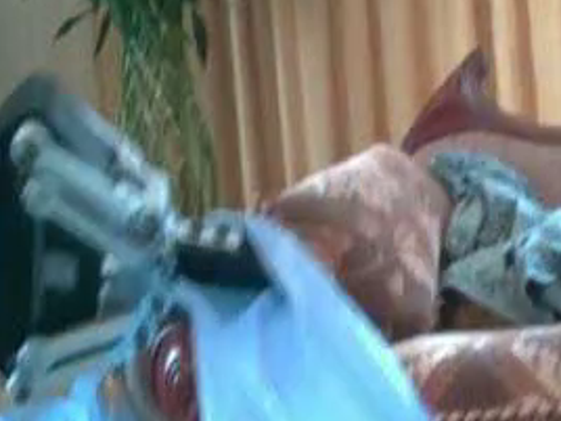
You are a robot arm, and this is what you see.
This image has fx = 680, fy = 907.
Let me know the depth of the point at (256,49). (Unit: metres) No need to be exact.
2.9 metres

Is the point at (306,26) less than 1 metre away from where the picture was taken? Return a boolean.
false

From this vantage point, how far off is the point at (518,273), in metres? No need to be exact.
1.3 metres

What is the distance between the point at (285,89) and the point at (306,26), measured point to point, in metres? No need to be exact.
0.2 metres

Could you check which is nearer to the camera, the point at (312,235) or the point at (229,61)?
the point at (312,235)

